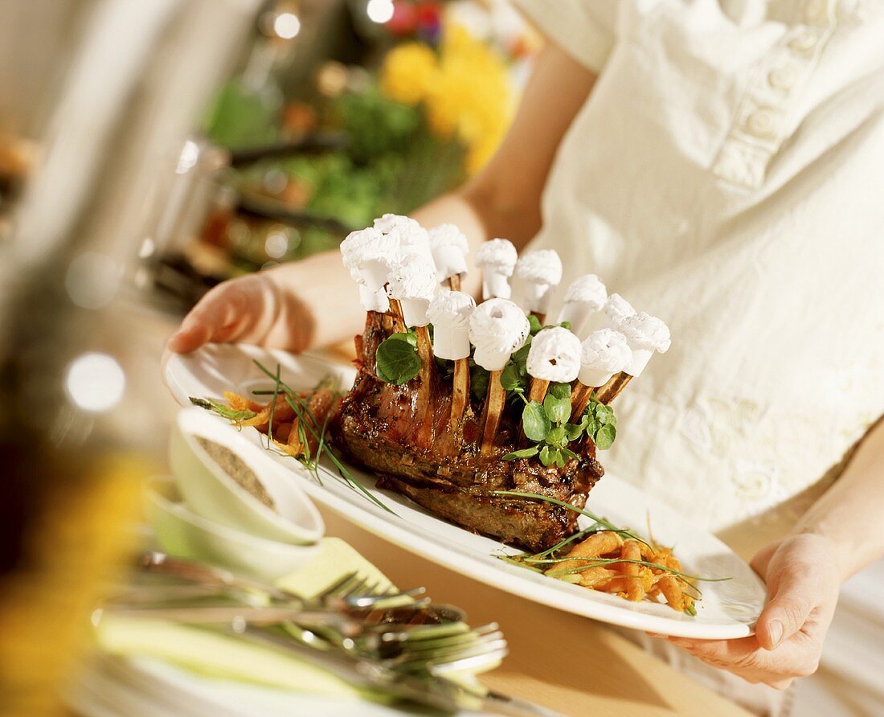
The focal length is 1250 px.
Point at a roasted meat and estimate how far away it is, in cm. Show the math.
Position in the image: (454, 456)
Edge pixels: (348, 395), (574, 528)
Apparent size = sqrt((574 - 348)**2 + (528 - 395)**2) = 262 px
Physical size ~ 17.9 cm
Distance = focal length * physical size / apparent size = 1250 * 17.9 / 262 = 85.4 cm
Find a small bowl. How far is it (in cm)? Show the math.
Position in the image: (218, 538)
Edge pixels: (147, 510), (295, 569)
Apparent size = sqrt((295 - 147)**2 + (569 - 510)**2) = 159 px
Physical size ~ 8.1 cm
Distance = focal length * physical size / apparent size = 1250 * 8.1 / 159 = 63.7 cm
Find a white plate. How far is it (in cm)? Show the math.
Position in the image: (477, 552)
Edge pixels: (164, 371), (751, 623)
Apparent size = sqrt((751 - 164)**2 + (623 - 371)**2) = 639 px
Physical size ~ 42.6 cm
Distance = focal length * physical size / apparent size = 1250 * 42.6 / 639 = 83.3 cm
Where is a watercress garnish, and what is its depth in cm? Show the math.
Position in the image: (398, 358)
Edge pixels: (391, 383), (404, 333)
Apparent size = sqrt((404 - 391)**2 + (383 - 333)**2) = 52 px
Physical size ~ 3.5 cm
Distance = focal length * physical size / apparent size = 1250 * 3.5 / 52 = 84.1 cm
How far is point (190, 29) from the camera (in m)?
1.06
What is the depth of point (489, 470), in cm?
84.2
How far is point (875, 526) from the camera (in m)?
1.05
